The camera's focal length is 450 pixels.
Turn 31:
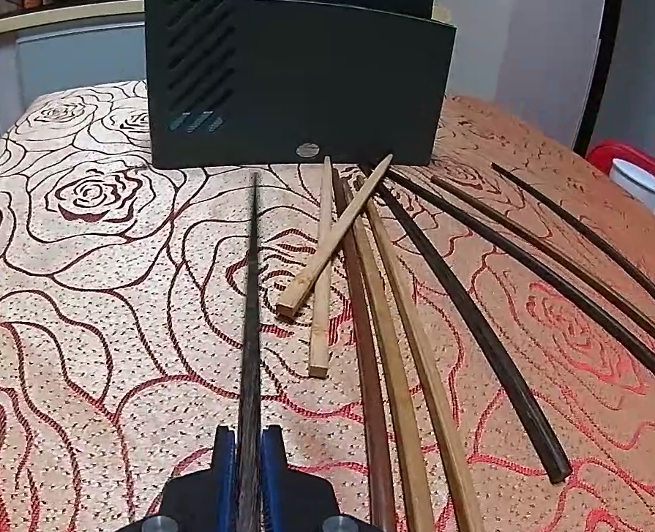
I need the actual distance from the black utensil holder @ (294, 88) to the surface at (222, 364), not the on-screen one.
19.6 centimeters.

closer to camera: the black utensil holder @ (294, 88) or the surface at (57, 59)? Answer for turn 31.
The black utensil holder @ (294, 88).

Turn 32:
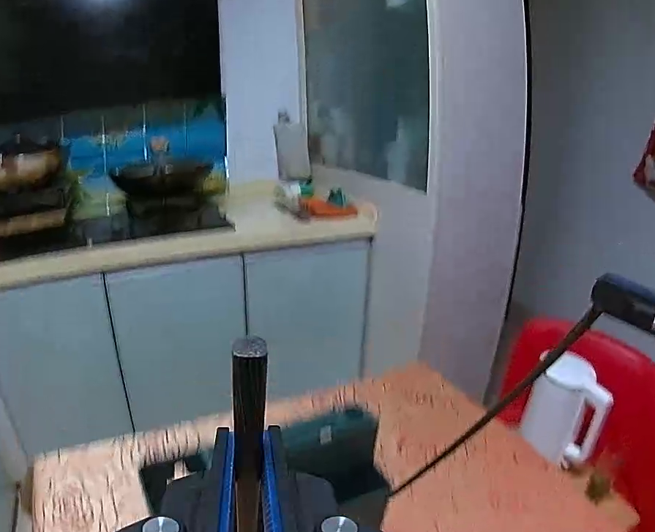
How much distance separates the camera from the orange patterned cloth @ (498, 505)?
47.8 centimeters.

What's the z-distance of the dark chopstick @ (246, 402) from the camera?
10.3 centimeters.

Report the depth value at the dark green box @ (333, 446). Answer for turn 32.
36.7 centimeters.

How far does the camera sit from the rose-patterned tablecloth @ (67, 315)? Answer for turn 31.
15.6 centimeters.

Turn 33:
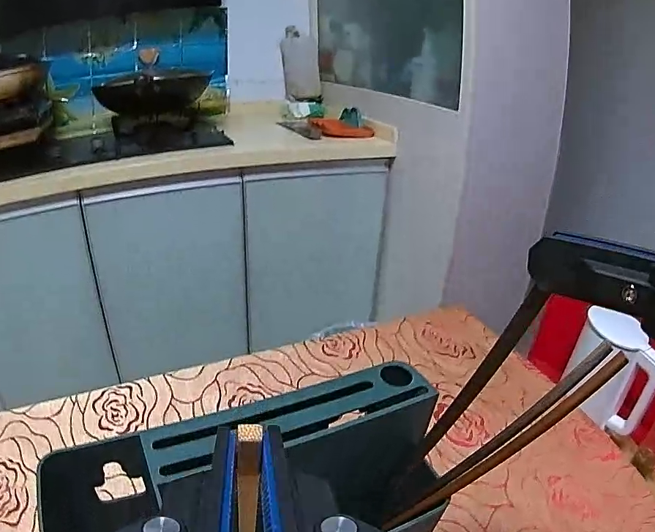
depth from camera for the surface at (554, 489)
36.0 centimeters.

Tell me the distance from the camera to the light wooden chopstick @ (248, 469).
11.1 centimeters.

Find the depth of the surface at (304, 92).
142.2 centimeters.

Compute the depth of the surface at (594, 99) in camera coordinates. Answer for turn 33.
180.4 centimeters.

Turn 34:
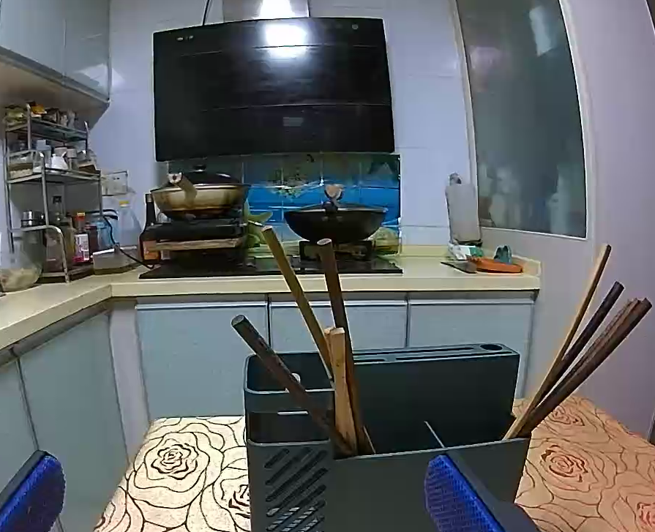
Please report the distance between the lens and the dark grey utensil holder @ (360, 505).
27.8 centimeters.

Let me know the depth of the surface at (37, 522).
7.1 centimeters.

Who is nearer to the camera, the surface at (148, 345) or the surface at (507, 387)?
The surface at (507, 387).

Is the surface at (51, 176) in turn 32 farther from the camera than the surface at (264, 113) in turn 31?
Yes.

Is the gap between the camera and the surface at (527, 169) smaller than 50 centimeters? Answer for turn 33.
No.

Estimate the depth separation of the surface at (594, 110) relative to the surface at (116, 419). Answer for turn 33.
142.9 centimeters.

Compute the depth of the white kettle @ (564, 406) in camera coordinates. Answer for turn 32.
79.7 centimeters.

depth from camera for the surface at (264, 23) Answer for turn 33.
135.8 centimeters.

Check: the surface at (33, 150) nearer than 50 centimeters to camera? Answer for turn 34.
No.

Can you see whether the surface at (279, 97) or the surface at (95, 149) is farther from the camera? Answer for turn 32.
The surface at (279, 97).

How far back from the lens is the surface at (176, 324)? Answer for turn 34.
114.4 centimeters.

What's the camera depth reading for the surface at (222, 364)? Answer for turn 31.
15.0 centimeters.

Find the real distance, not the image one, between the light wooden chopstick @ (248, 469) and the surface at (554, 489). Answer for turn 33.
38.3 centimeters.

